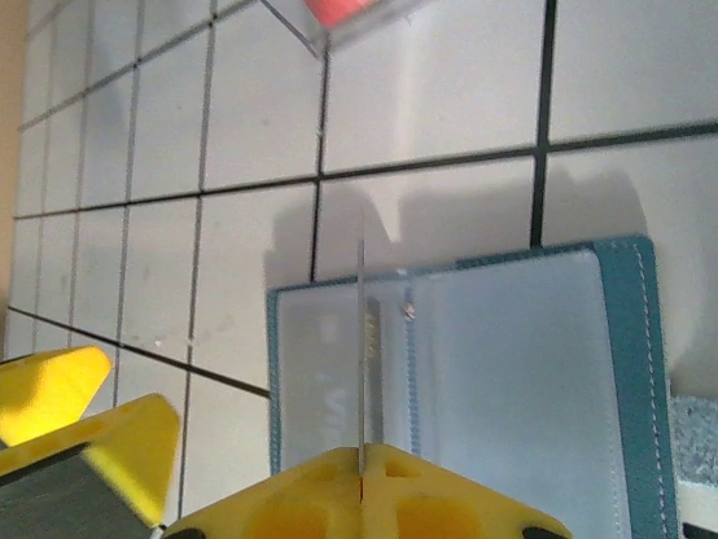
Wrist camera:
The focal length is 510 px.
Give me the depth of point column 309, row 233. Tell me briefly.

22.8 centimeters or so.

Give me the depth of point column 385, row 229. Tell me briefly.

19.8 centimeters or so.

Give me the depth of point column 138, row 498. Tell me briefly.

14.7 centimeters or so.

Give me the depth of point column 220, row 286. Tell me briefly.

27.3 centimeters or so.

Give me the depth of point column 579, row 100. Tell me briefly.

15.1 centimeters or so.

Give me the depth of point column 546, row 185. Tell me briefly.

15.6 centimeters or so.

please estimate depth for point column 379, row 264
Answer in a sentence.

That's 19.9 centimeters.

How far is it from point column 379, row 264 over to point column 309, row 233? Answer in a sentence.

I'd say 4.4 centimeters.

